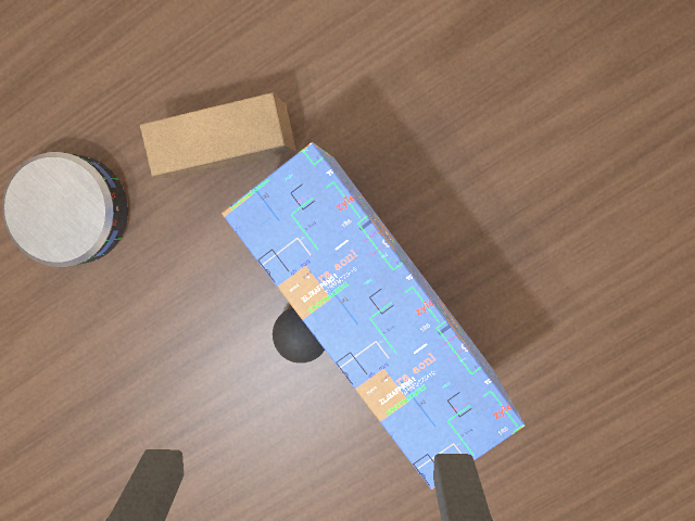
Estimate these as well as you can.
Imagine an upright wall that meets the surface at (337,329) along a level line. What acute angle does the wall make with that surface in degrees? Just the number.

90

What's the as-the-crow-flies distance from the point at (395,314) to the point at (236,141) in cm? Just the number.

16.8

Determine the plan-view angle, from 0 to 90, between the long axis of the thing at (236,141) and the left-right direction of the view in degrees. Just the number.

12

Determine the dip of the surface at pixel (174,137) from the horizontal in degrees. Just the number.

0

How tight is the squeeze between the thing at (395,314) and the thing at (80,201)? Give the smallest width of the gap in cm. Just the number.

10.8

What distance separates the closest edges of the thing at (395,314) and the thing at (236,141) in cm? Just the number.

2.1

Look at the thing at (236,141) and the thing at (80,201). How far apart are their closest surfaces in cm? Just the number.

4.2

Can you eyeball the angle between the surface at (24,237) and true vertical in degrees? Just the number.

90

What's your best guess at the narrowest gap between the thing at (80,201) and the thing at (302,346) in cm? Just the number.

13.8

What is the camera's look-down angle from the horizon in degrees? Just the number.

83

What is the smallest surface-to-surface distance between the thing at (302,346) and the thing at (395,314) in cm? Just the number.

1.1

